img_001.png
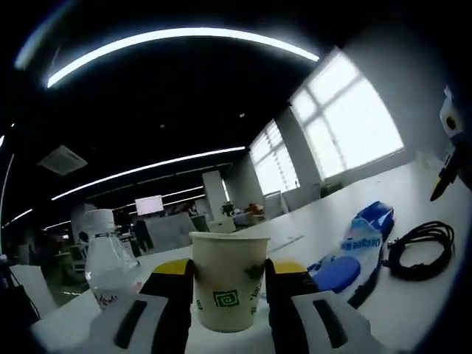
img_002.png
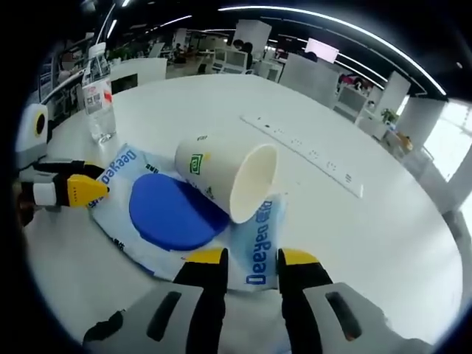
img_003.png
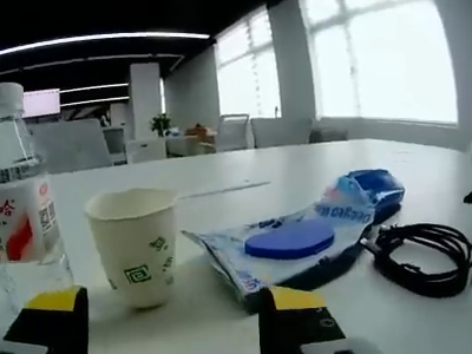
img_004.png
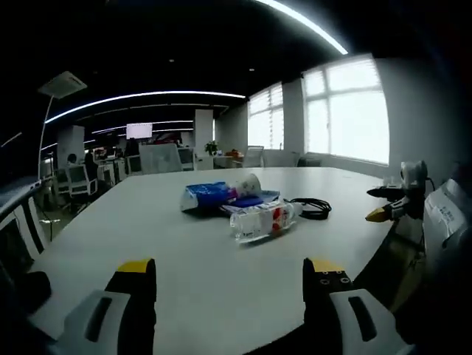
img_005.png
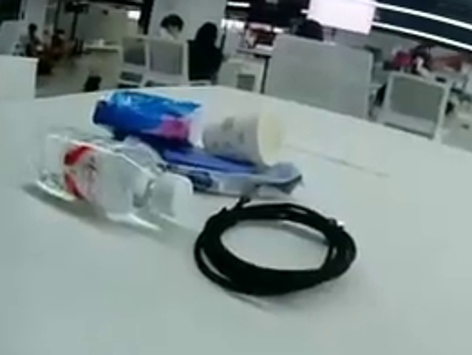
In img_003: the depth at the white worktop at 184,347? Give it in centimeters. About 13 centimetres.
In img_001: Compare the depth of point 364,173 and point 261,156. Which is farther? Looks like point 261,156.
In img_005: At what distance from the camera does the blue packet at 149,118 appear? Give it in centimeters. I'd say 46 centimetres.
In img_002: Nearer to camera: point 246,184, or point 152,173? Point 246,184 sits closer.
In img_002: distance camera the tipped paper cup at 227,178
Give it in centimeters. Roughly 11 centimetres from the viewpoint.
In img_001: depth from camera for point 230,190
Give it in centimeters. That's 586 centimetres.
